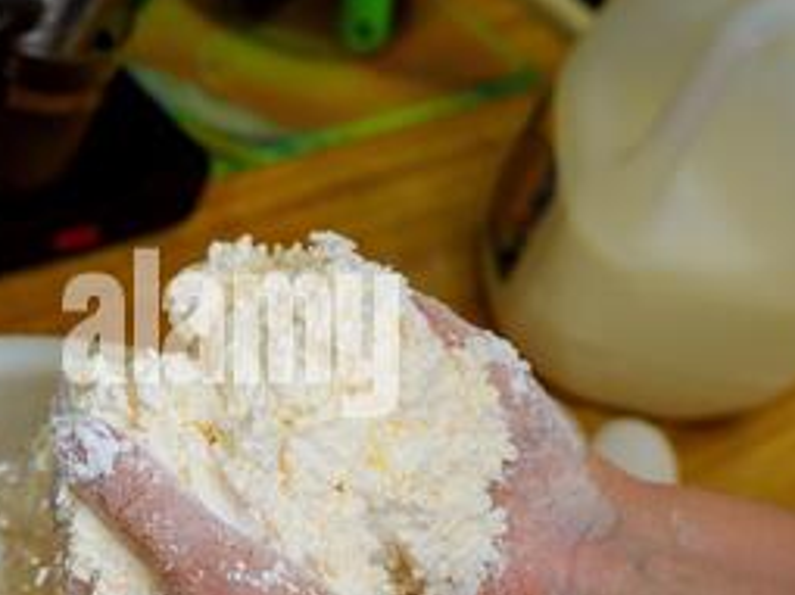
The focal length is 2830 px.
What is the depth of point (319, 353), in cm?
92.9
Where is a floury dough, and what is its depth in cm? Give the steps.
Position in the image: (300, 437)
Endpoints: (63, 397), (503, 471)
Size in pixels = √((503 - 63)² + (471 - 397)²) = 446 px
Physical size ≈ 14.8 cm
Depth = focal length × physical size / size in pixels = 2830 × 14.8 / 446 = 93.9 cm
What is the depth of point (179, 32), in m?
1.38
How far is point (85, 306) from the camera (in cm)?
120.7
